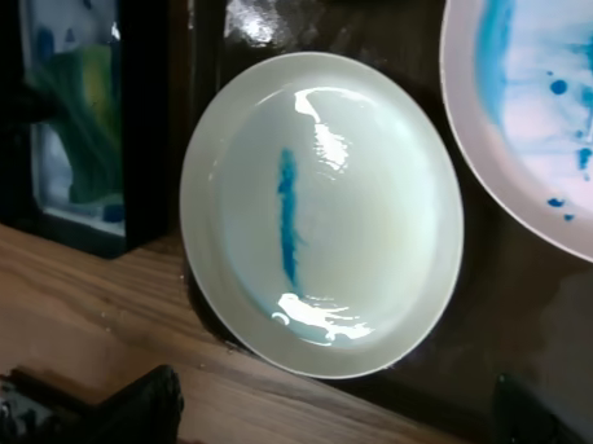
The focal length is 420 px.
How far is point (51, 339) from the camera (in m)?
0.426
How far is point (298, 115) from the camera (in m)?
0.245
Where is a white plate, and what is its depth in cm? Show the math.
Pixel: (323, 209)
Endpoints: (321, 53), (321, 377)
Size in pixels = 377 - 53 = 324 px
Physical size ≈ 18.3 cm
Distance from the camera = focal length × physical size / size in pixels = 420 × 18.3 / 324 = 23.7 cm
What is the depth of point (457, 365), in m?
0.230
